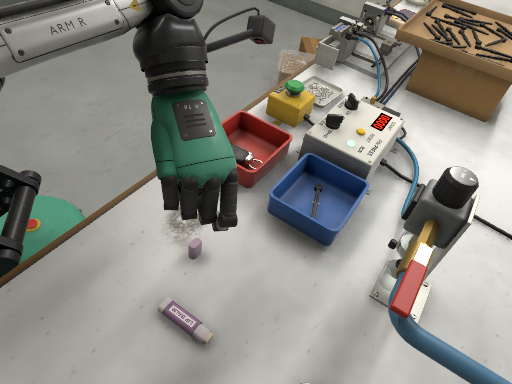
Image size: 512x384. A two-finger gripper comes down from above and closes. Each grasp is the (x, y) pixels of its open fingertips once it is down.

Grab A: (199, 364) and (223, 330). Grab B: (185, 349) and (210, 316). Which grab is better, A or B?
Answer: B

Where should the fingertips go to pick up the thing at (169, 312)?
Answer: [[173, 337], [196, 310]]

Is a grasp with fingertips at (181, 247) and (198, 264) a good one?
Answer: Yes

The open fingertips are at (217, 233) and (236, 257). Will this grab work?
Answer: No

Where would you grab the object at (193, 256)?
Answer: [[185, 244], [205, 258]]

